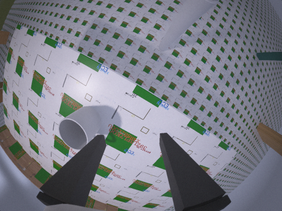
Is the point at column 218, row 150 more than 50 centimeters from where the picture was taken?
No.
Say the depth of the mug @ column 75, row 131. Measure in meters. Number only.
0.275
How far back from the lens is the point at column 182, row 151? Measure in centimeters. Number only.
6.9
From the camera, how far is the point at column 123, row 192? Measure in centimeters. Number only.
40.7
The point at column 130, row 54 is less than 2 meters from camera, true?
Yes.
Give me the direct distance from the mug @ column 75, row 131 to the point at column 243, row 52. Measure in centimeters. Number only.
197.0
